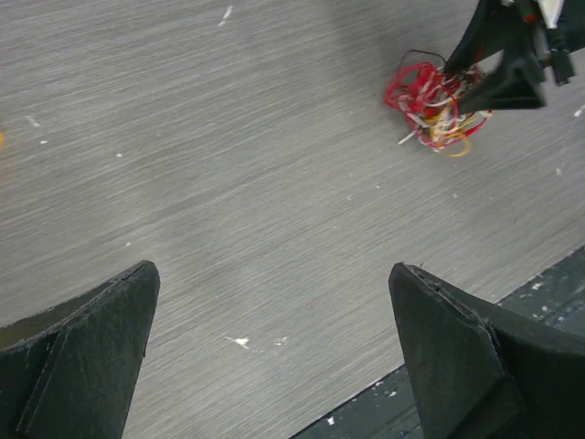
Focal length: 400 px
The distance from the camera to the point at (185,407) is 0.33 m.
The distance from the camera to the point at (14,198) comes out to 0.30 m.
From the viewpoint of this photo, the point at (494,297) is 0.44 m away.
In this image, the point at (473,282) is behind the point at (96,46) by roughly 0.11 m.
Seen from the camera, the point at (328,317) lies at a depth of 0.37 m.
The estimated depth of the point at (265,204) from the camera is 0.36 m.
